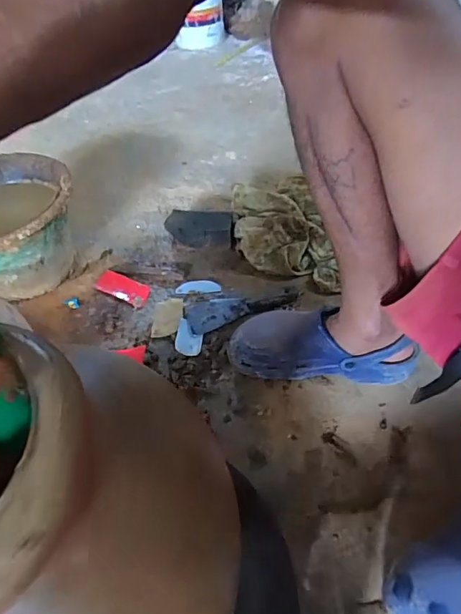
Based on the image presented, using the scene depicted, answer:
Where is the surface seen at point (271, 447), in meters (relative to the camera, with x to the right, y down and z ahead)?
(0.054, 0.184, 0.598)

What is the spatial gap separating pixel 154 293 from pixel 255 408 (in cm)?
28.8

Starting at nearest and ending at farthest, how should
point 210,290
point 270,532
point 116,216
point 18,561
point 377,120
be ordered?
point 18,561 → point 377,120 → point 270,532 → point 210,290 → point 116,216

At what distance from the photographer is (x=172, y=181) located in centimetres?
104.4

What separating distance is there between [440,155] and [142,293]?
0.529 metres

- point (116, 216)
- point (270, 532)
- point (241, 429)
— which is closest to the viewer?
point (270, 532)

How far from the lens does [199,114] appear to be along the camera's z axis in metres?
1.198

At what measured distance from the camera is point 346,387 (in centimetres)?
65.6

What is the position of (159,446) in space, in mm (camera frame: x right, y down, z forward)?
(-44, 86, 283)

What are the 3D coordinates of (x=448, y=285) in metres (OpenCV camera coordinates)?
(0.219, -0.021, 0.462)

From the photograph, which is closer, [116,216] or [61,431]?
[61,431]

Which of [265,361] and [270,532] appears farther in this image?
[265,361]

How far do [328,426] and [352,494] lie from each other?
9.4 cm

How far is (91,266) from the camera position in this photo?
0.863m

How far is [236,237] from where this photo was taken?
85.5cm

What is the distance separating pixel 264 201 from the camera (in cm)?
83.6

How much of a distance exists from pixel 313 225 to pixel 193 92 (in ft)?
2.330

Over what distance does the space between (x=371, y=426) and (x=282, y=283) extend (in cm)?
29.5

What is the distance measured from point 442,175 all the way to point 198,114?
0.896 metres

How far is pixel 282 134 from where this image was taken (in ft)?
3.720

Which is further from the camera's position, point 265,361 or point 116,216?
point 116,216

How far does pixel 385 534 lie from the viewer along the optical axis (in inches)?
20.36

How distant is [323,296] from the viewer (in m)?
0.775
